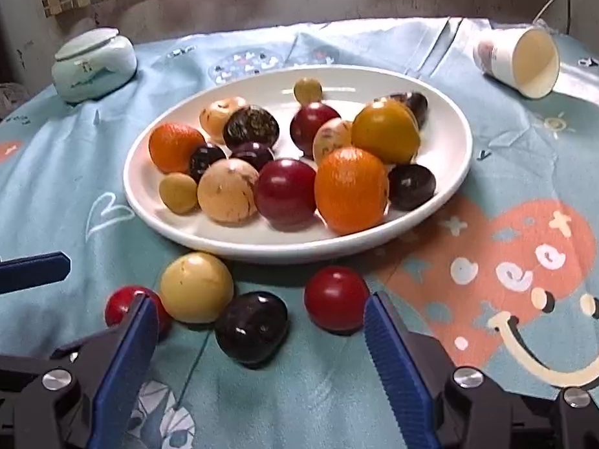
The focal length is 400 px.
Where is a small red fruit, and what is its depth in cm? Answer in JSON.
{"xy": [335, 294], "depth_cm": 17.7}
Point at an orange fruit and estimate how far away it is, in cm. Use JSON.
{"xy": [350, 177], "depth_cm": 20.7}
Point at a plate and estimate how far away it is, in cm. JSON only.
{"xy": [350, 87], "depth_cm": 36.2}
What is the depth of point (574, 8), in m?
0.717
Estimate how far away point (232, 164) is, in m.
0.245
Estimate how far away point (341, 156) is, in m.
0.215
